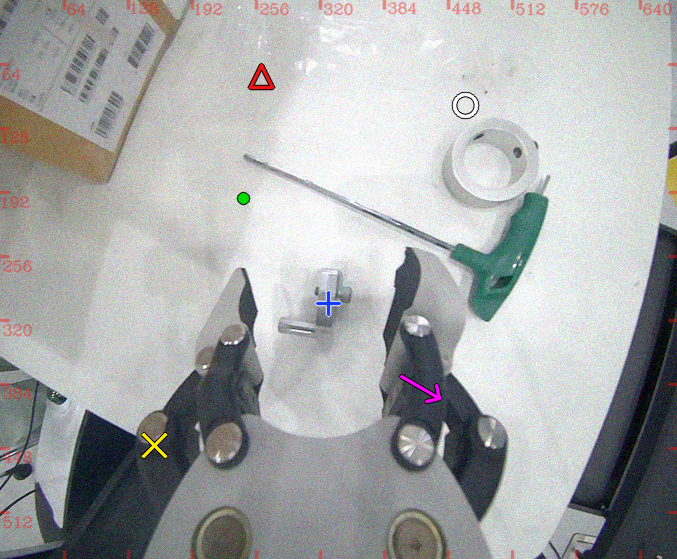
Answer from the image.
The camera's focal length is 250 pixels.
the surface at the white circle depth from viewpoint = 15.5 cm.
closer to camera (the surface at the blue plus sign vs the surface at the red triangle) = The surface at the blue plus sign.
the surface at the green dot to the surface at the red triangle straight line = 9.0 cm.
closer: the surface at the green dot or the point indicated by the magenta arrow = The point indicated by the magenta arrow.
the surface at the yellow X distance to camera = 6.8 cm.
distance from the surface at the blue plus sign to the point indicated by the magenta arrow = 8.9 cm.
